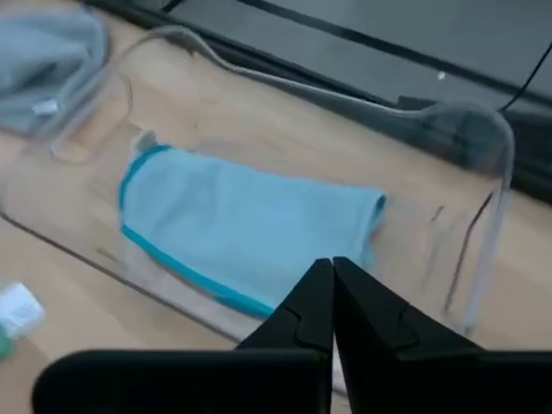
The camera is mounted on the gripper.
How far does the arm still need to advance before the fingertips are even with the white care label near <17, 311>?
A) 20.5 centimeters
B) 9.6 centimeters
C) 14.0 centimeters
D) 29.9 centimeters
C) 14.0 centimeters
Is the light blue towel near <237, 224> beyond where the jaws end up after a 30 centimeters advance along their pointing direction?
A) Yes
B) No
B) No
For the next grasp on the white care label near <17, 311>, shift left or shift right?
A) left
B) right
A) left
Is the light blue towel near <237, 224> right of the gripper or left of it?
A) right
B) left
B) left
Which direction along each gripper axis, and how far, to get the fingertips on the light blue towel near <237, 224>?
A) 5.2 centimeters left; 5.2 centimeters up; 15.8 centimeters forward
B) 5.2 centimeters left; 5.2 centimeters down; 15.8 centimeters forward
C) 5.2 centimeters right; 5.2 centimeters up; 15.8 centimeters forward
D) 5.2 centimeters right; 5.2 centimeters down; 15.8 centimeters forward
B) 5.2 centimeters left; 5.2 centimeters down; 15.8 centimeters forward
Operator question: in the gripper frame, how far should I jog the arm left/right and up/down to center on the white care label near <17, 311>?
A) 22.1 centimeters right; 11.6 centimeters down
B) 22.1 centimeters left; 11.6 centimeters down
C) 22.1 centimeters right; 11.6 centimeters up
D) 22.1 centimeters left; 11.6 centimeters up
B) 22.1 centimeters left; 11.6 centimeters down
